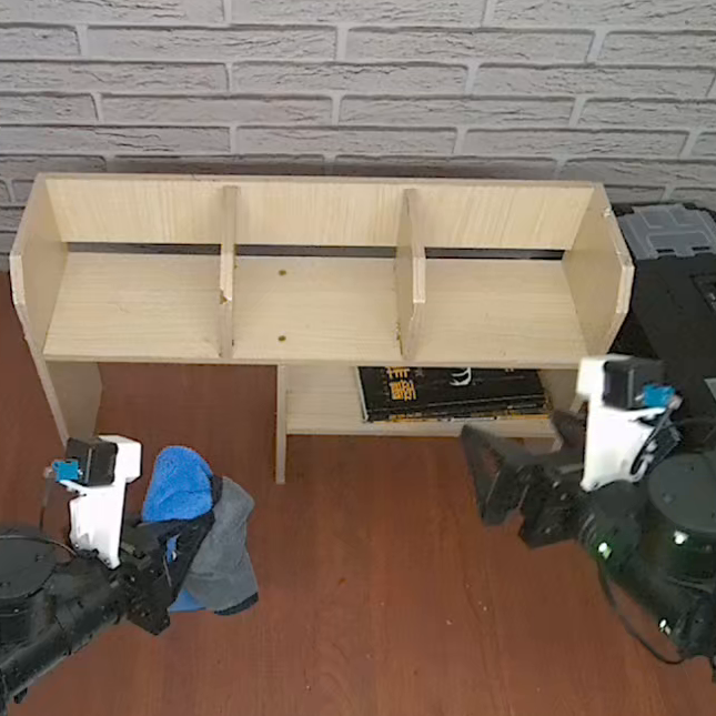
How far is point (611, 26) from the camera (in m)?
0.955
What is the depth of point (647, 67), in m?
0.995
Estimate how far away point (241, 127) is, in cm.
107.1
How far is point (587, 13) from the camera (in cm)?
94.7
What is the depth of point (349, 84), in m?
1.022
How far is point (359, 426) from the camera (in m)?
0.916
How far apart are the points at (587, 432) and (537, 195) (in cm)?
34.4
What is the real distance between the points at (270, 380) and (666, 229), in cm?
59.3
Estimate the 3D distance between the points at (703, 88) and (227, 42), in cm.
60.6
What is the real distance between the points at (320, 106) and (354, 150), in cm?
8.3
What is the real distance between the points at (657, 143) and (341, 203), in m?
0.531
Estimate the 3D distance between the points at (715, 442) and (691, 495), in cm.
44.8
